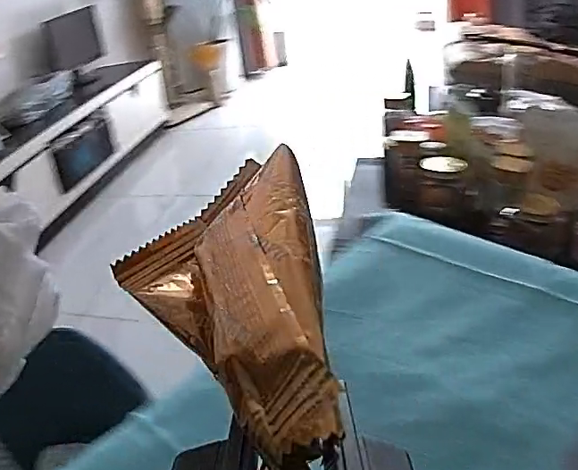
Can you tell how much farther the camera is from the surface at (95, 48) than from the surface at (536, 177)?
About 1.70m
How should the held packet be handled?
Grip it gently so that the packaging doesn't tear and whatever is inside isn't crushed.
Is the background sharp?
No, the background is blurry, and the far end of the room is overexposed.
Depth order question: does the gold foil wrapper located at (260, 314) come after the spot located at (68, 412) going away from the camera? True or false?
False
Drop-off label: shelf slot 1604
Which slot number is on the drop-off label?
The drop-off label gives shelf slot 1604.
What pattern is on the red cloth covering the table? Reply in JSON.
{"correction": "The cloth on the table is teal, not red", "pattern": "plain"}
